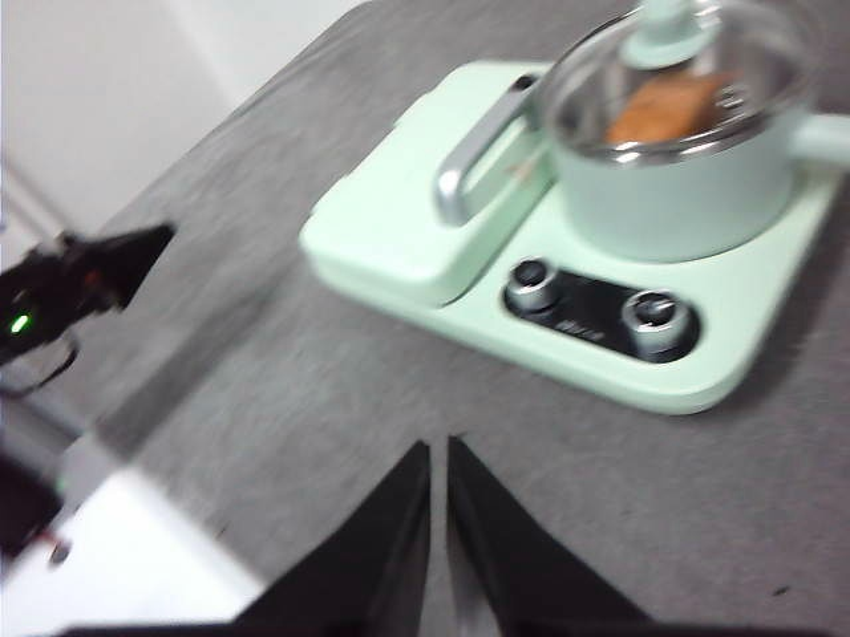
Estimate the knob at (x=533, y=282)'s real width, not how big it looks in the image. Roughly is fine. approximately 3 centimeters
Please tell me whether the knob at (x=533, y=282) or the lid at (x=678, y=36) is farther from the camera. the knob
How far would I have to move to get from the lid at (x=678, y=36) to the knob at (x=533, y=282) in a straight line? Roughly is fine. approximately 16 centimeters
